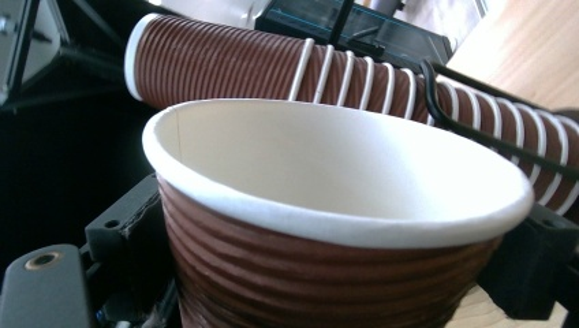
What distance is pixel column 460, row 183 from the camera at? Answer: Around 8 centimetres
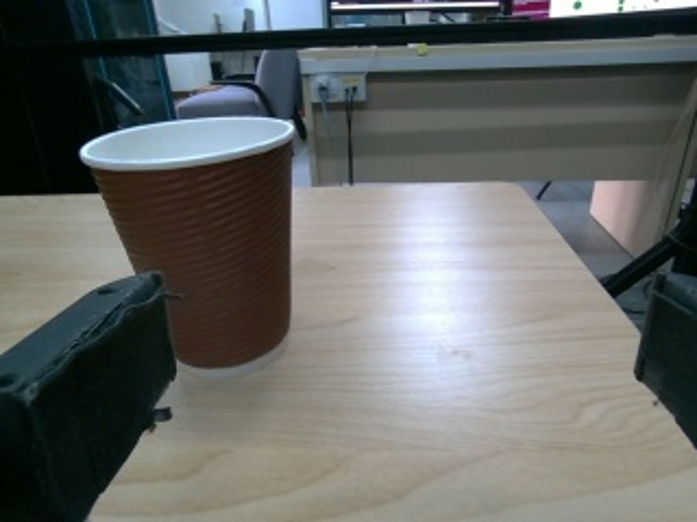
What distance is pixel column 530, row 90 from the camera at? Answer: Around 141 centimetres
